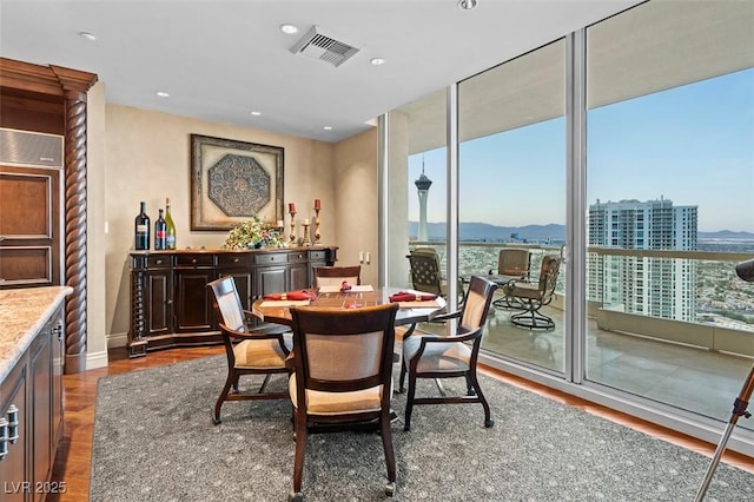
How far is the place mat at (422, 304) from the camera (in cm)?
258.2
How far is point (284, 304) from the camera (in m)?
2.619
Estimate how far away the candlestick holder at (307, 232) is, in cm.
560.9
